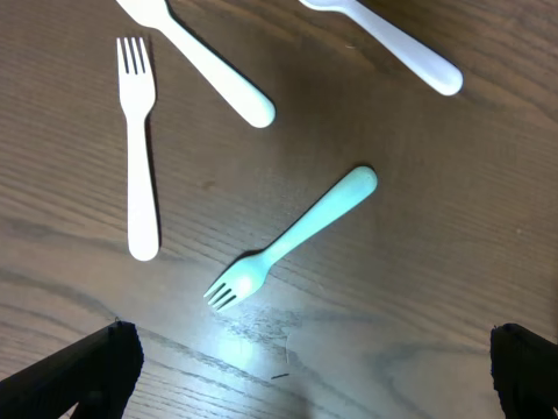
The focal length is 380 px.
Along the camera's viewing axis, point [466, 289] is 286mm out.
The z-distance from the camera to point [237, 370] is 299mm.
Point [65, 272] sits 302mm from the camera.
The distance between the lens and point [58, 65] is 294mm.
